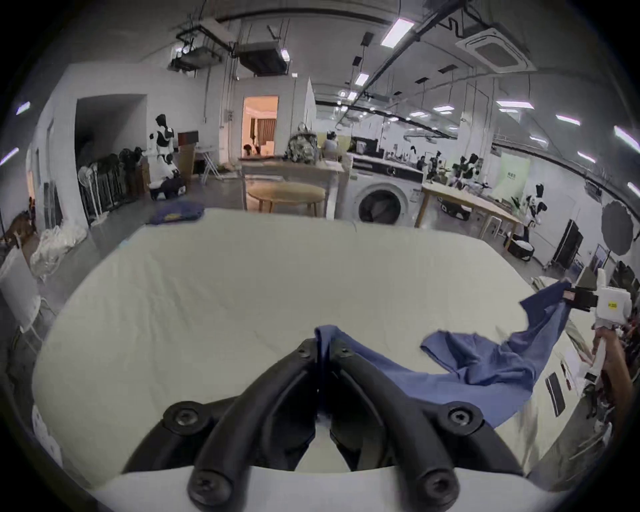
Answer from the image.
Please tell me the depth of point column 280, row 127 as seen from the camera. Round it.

5.0 meters.

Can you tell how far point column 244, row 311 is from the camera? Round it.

0.4 meters.

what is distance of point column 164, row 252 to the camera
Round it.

0.5 meters.

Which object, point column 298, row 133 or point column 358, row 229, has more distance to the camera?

Point column 298, row 133.

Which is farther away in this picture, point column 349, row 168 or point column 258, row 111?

Point column 258, row 111.

